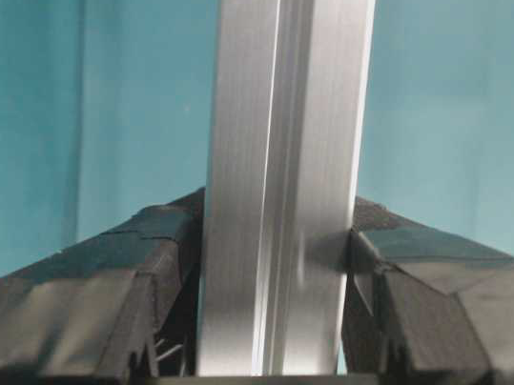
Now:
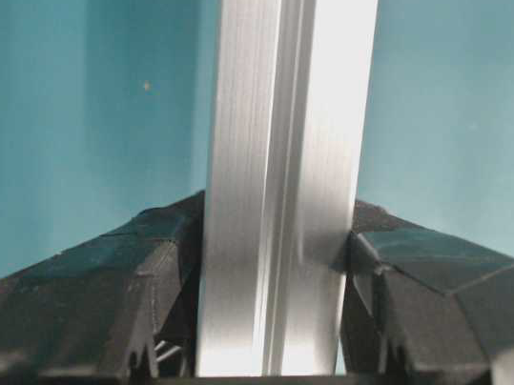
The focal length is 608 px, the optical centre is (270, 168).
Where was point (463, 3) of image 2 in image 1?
[372, 62]
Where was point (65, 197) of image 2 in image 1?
[139, 178]
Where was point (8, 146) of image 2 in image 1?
[107, 147]
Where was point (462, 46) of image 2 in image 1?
[372, 87]
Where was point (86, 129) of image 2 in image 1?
[153, 137]
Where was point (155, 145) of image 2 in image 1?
[193, 147]
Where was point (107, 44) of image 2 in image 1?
[166, 87]
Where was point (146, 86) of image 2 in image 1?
[188, 112]
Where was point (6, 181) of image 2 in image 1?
[105, 168]
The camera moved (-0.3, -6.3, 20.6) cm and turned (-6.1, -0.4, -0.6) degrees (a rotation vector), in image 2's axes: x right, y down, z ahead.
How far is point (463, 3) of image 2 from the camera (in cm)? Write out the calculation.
In image 1: (372, 62)
Lens distortion: small
Corrected for the turn = (372, 62) rotated by (6.1, 0.4, 0.6) degrees = (380, -5)
Parallax in x = 380 − 463 = -83 px
Pixels from centre = 380 − 270 = 110 px
Depth = (focal length × move right − pixels from centre × move ahead) ÷ parallax = (608 × (-0.3) − 110 × 20.6) ÷ (-83) = (-182.4 − 2266) ÷ (-83) = -2448.4 ÷ (-83) = 29.5 cm
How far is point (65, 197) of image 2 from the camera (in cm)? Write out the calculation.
In image 1: (139, 178)
Lens distortion: small
Corrected for the turn = (139, 178) rotated by (6.1, 0.4, 0.6) degrees = (143, 112)
Parallax in y = 112 − 197 = -85 px
Pixels from centre = 112 − 168 = -56 px
Depth = (focal length × move down − pixels from centre × move ahead) ÷ parallax = (608 × (-6.3) − (-56) × 20.6) ÷ (-85) = (-3830.4 − (-1153.6)) ÷ (-85) = -2676.8 ÷ (-85) = 31.5 cm
